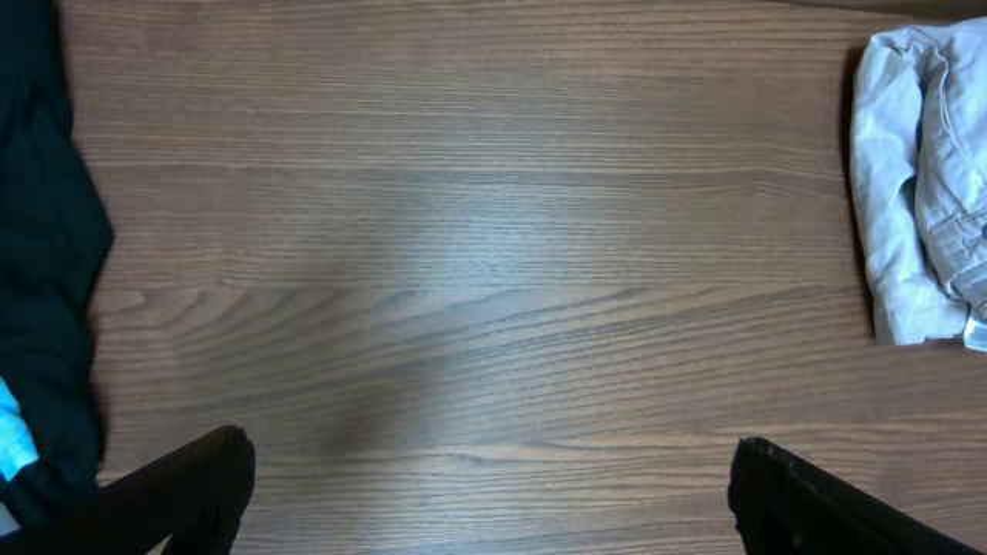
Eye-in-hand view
1. The black garment seen at column 56, row 236 sits on which side of the fingers, left or right?
Measured against the claw, the black garment seen at column 56, row 236 lies left.
2. If the end effector travels 10 centimetres straight along where it's pointed, does it stop short of the black garment seen at column 56, row 236?
yes
